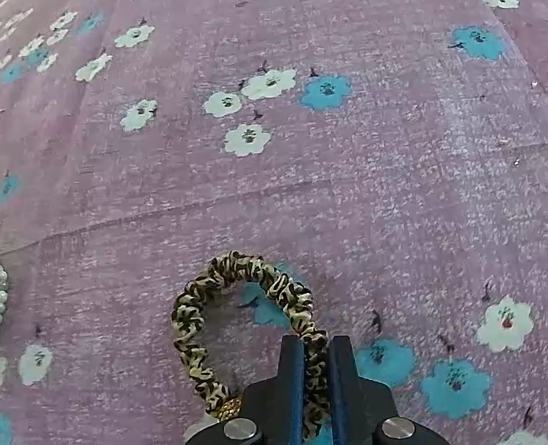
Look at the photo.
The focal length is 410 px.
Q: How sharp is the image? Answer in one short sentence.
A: The image is somewhat soft and grainy, but the main objects are still clear.
Q: Tell me the distance from the camera to the surface at (287, 257). [centimeters]
A: Roughly 14.7 cm from the viewpoint.
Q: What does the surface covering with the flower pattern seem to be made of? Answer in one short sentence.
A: It seems to be made of woven fabric.
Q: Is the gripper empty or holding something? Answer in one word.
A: Holding
Q: How far away does the leopard-print scrunchie at (223, 308) sit from the point where this was shot? [centimeters]
A: About 14.3 cm from the camera.
Q: For this image, determine the depth of the surface at (31, 336). [centimeters]
A: Somewhere near 15.6 cm.
